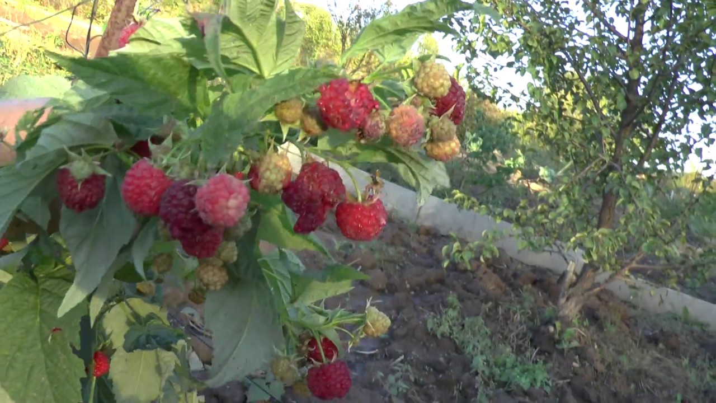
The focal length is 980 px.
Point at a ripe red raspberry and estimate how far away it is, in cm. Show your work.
Pixel: (314, 188)
Opposite edges: (282, 199), (342, 179)
Apparent span = sqrt((342 - 282)^2 + (199 - 179)^2) = 63 px
Real span ≈ 2.2 cm
Depth = focal length * real span / apparent span = 980 * 2.2 / 63 = 34.2 cm
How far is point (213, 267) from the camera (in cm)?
36.8
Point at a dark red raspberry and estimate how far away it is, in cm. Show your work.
Pixel: (345, 103)
Opposite edges: (316, 104), (378, 104)
Apparent span = 378 - 316 = 62 px
Real span ≈ 2.1 cm
Depth = focal length * real span / apparent span = 980 * 2.1 / 62 = 33.2 cm
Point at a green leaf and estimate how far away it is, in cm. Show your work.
Pixel: (95, 237)
Opposite edges: (61, 315), (119, 161)
Apparent span = sqrt((119 - 61)^2 + (315 - 161)^2) = 165 px
Real span ≈ 6.2 cm
Depth = focal length * real span / apparent span = 980 * 6.2 / 165 = 36.8 cm
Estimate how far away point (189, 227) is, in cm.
33.0
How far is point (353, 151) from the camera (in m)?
0.366
